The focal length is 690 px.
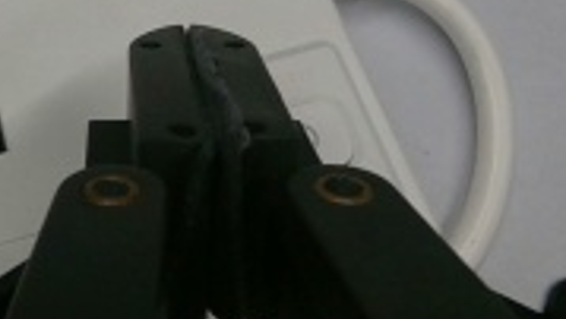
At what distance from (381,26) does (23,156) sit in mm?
88

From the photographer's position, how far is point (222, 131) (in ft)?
0.273

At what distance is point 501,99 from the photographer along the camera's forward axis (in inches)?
6.19

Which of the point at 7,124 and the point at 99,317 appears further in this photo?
the point at 7,124

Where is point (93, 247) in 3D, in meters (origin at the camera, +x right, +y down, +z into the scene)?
(-0.018, 0.009, 0.065)

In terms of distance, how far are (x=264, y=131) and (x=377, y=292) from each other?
0.025 metres

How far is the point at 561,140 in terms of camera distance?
16.7 cm

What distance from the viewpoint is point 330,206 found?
2.96 inches

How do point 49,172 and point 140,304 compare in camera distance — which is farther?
point 49,172

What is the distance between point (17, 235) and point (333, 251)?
6.5 cm

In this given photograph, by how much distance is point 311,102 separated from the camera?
0.415 feet

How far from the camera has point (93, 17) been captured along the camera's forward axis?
0.125 m

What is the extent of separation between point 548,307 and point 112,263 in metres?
0.040

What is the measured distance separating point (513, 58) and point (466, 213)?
43 millimetres

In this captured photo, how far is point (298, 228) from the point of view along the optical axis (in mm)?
74

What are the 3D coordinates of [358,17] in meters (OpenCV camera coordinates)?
(0.017, -0.033, 0.163)

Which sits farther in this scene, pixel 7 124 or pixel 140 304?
pixel 7 124

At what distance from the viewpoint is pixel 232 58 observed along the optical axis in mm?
93

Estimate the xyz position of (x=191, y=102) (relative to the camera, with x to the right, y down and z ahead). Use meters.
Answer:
(-0.012, -0.007, 0.085)

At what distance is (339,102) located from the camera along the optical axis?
0.128m

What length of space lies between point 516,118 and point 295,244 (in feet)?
0.342
